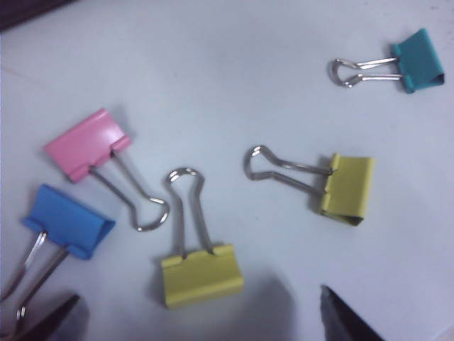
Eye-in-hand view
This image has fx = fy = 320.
Along the gripper's pointing direction, the blue clip located at (x=67, y=221) lies ahead of the fingertips by 0.02 metres.
Before approaching the blue clip located at (x=67, y=221), the arm must first move 0.05 metres to the left and 0.01 metres up.
